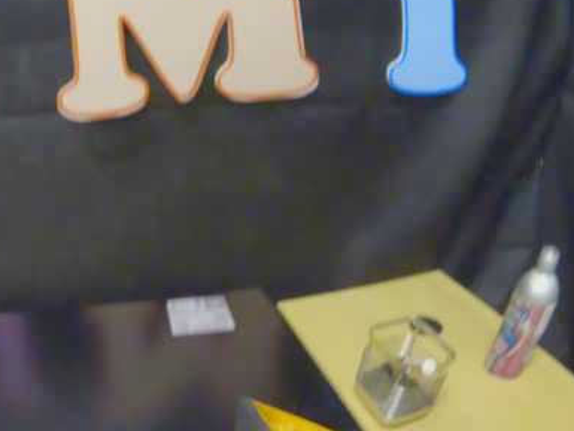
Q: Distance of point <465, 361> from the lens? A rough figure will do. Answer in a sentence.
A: Seen from the camera, point <465, 361> lies at a depth of 62 cm.
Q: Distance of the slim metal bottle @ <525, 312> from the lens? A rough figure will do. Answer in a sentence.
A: Seen from the camera, the slim metal bottle @ <525, 312> lies at a depth of 56 cm.
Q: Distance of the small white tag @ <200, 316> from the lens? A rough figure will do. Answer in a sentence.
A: Seen from the camera, the small white tag @ <200, 316> lies at a depth of 38 cm.
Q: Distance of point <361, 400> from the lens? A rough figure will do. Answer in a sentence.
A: Seen from the camera, point <361, 400> lies at a depth of 55 cm.
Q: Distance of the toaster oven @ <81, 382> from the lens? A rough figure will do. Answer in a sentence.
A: Seen from the camera, the toaster oven @ <81, 382> lies at a depth of 28 cm.
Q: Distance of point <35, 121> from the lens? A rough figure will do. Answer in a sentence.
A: Seen from the camera, point <35, 121> lies at a depth of 56 cm.
